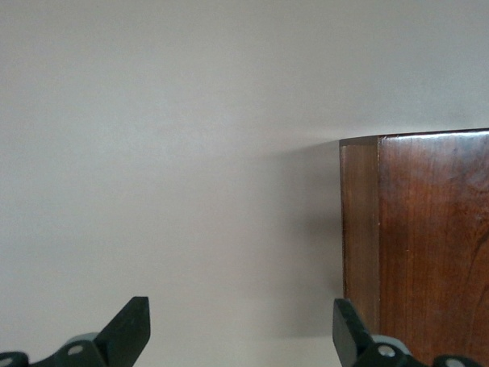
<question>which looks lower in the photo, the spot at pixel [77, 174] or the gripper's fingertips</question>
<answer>The gripper's fingertips are lower in the photo.</answer>
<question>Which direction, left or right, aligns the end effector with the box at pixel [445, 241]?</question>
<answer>From what I can see, right.</answer>
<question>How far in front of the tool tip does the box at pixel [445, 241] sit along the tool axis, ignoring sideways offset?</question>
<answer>Approximately 24.7cm.</answer>
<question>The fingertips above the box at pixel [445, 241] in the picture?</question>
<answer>No.</answer>
